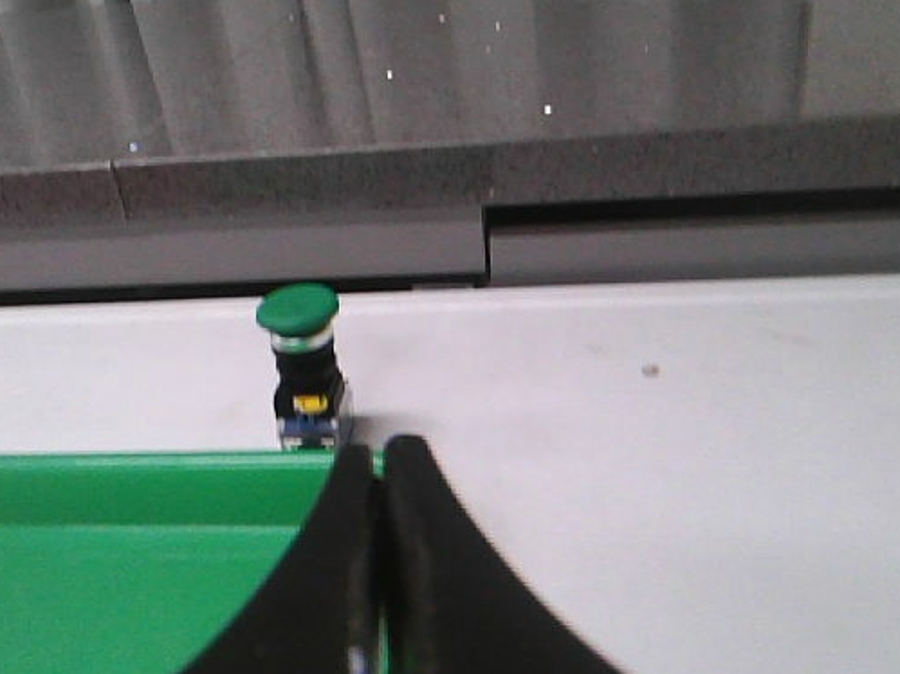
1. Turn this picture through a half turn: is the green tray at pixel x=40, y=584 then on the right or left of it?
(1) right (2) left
1
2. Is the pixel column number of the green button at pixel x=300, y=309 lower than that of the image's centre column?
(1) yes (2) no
1
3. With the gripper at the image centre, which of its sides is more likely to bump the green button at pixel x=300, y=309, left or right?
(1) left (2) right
1
